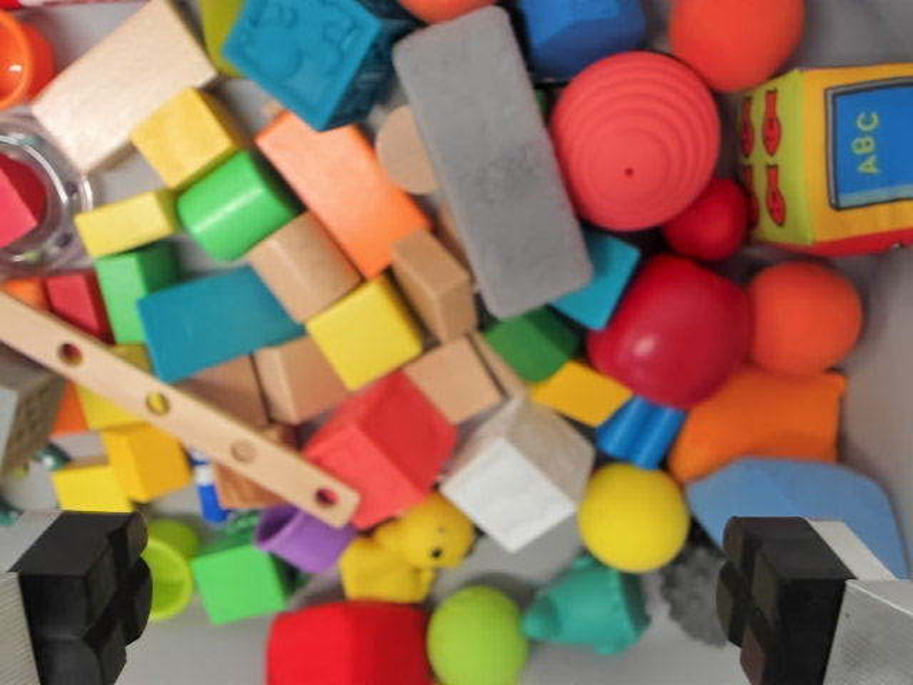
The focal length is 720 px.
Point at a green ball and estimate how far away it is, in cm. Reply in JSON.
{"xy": [477, 642], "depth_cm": 42.4}
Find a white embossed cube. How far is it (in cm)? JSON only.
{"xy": [518, 474], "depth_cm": 37.9}
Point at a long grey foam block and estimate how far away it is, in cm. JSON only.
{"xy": [461, 70], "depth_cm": 31.1}
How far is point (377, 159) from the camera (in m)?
0.368
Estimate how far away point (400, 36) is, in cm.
32.6
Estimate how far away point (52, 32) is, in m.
0.401
